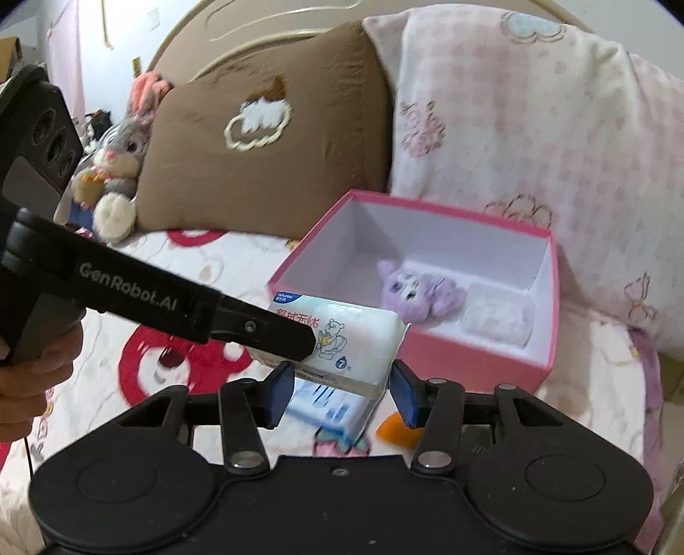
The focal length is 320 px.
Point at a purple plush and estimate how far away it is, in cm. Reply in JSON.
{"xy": [417, 297], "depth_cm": 38.1}
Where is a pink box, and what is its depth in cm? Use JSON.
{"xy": [471, 247], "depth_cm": 40.3}
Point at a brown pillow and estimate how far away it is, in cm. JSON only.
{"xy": [333, 147], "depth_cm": 41.4}
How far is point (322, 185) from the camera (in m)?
0.447
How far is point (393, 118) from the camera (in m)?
0.421
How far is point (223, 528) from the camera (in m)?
0.039
